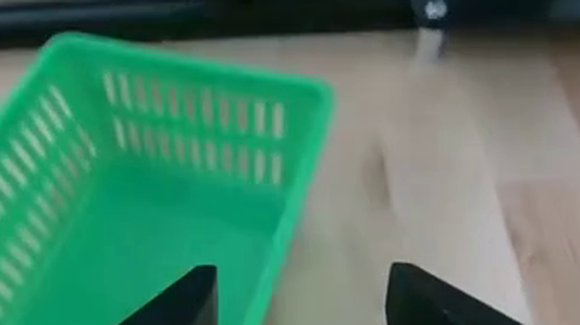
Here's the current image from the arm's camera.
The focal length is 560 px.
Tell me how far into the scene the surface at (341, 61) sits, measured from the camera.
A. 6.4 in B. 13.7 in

B. 13.7 in

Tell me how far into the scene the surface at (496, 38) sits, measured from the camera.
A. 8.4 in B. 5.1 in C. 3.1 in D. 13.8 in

D. 13.8 in

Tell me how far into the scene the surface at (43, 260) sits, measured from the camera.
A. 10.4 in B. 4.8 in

A. 10.4 in

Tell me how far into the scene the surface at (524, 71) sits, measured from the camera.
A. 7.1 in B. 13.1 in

B. 13.1 in

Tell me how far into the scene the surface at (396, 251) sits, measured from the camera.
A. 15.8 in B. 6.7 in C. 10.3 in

C. 10.3 in

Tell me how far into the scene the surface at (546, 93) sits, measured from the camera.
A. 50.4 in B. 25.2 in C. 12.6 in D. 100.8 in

C. 12.6 in

